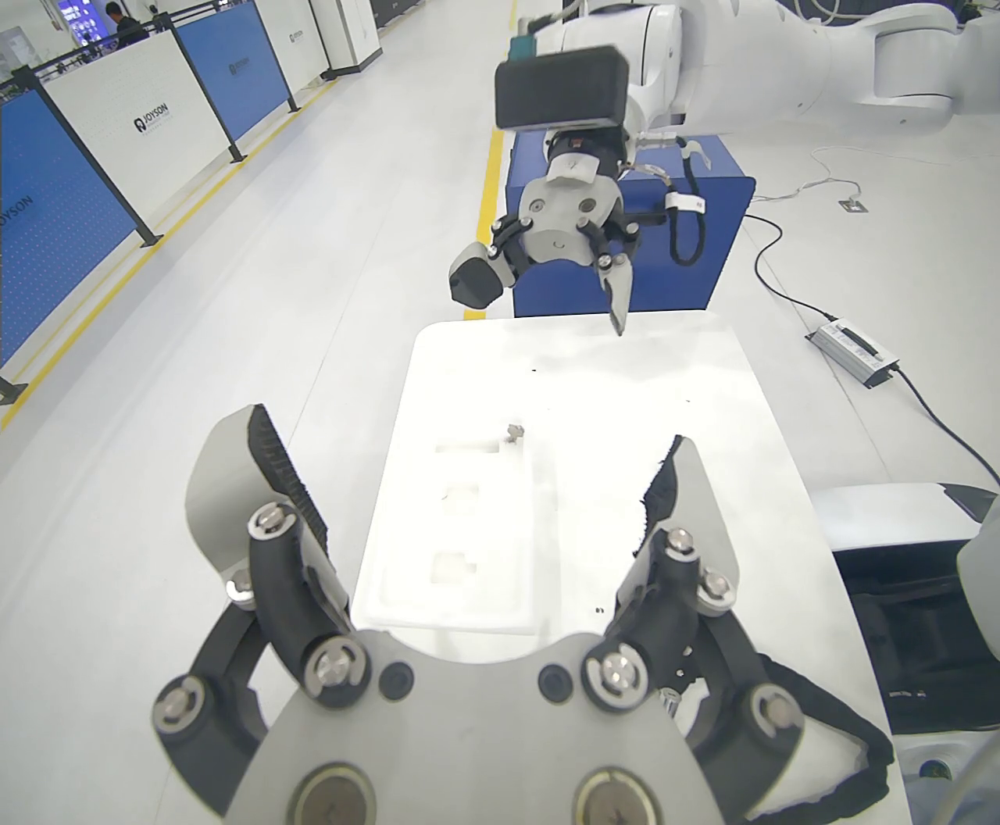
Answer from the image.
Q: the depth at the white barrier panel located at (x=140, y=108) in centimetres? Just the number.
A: 245.7
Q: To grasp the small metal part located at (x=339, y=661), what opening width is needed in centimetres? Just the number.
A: 1.1
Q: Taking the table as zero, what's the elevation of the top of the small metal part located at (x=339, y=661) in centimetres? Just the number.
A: 42.8
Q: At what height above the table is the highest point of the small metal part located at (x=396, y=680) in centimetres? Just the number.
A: 42.5
